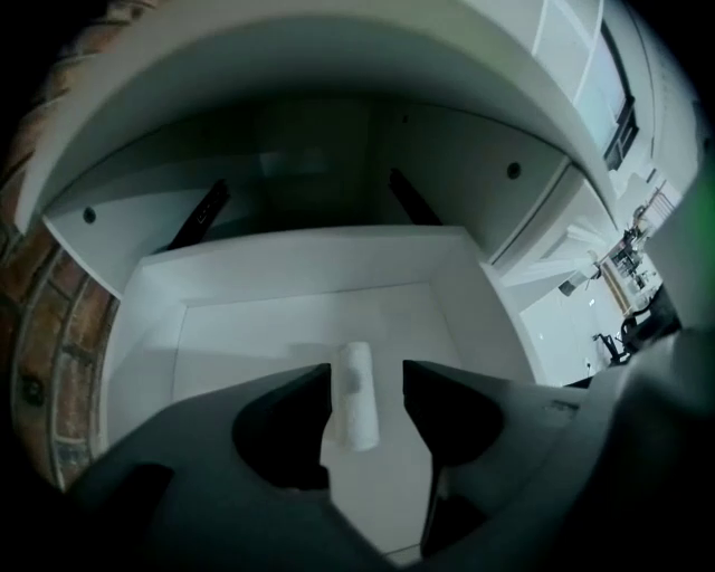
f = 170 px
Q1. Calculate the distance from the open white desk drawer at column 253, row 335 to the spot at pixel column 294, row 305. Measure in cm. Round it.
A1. approx. 5 centimeters

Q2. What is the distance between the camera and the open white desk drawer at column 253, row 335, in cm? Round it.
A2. approx. 14 centimeters

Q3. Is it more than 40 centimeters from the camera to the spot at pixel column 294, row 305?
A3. nope

